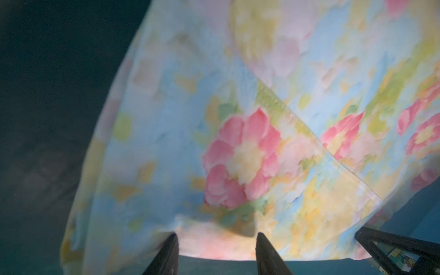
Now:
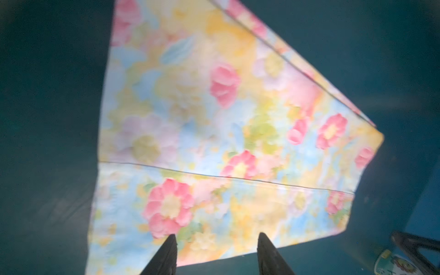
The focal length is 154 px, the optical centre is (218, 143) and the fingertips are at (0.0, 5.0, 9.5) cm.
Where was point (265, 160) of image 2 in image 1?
[364, 141]
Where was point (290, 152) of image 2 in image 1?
[390, 142]
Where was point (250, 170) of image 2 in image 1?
[344, 147]
